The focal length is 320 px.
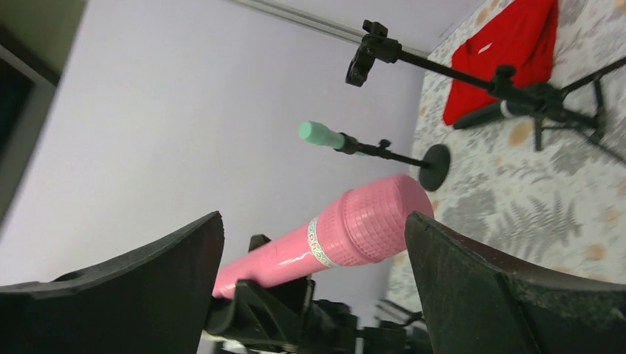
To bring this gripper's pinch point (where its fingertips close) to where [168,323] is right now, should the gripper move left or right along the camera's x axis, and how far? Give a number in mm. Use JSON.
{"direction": "left", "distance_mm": 43}

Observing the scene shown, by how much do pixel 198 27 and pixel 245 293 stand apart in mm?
836

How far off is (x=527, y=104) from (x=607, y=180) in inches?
5.01

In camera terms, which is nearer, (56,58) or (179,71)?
(179,71)

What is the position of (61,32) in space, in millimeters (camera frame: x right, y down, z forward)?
(-1157, -677, 1436)

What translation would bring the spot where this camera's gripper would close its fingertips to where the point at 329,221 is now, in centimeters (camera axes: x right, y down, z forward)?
(0.9, 0.5, 3.4)

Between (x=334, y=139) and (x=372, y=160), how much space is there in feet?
0.922

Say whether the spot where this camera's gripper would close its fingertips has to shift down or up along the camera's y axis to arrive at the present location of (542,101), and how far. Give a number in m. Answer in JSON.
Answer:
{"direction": "up", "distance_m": 0.107}

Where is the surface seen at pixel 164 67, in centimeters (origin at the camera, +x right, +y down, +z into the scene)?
(-39.3, -29.5, 82.5)

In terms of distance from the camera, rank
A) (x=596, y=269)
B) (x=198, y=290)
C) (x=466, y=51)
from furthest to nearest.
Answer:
(x=466, y=51) → (x=596, y=269) → (x=198, y=290)

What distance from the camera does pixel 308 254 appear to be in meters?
0.198

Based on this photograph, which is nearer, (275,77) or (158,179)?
(158,179)

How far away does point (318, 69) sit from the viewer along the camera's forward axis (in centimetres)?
91.7

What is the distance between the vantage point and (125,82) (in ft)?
2.619

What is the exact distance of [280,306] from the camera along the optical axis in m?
0.259

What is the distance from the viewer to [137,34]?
821 mm

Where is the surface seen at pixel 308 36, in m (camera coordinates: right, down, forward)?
(-0.023, -0.419, 0.924)

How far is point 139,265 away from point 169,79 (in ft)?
2.819

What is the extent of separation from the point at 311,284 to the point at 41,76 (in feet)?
7.816

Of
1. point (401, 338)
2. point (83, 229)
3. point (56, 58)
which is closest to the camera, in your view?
point (401, 338)

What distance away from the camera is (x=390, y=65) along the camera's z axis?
38.16 inches

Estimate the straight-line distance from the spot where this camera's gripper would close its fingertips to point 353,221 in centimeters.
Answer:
2.9

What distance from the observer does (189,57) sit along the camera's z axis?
84.2 cm

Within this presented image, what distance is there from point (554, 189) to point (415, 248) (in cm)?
39.8

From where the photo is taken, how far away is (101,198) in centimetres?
75.1

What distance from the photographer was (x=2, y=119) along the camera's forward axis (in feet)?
5.672
